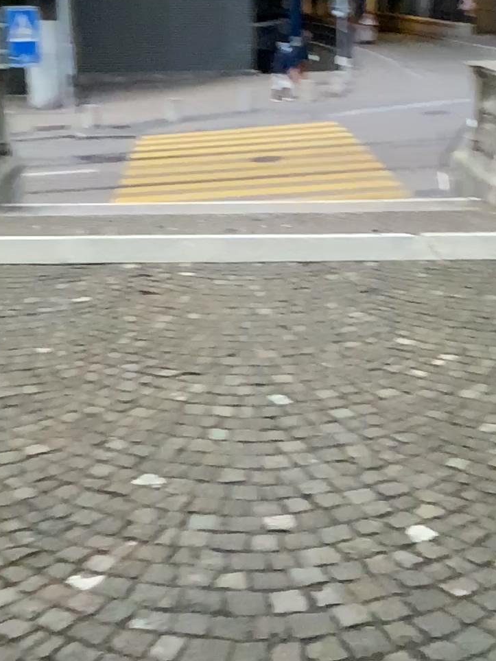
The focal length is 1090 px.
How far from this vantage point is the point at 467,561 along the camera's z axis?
9.76 ft

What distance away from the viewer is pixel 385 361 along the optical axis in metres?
4.56

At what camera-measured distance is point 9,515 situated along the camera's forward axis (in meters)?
3.24

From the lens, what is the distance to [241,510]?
3271mm

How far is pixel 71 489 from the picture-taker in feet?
11.2

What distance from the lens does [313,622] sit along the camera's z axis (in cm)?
270

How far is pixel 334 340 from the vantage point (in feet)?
15.8

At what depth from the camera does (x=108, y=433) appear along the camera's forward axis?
383 cm

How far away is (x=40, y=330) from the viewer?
16.2 ft
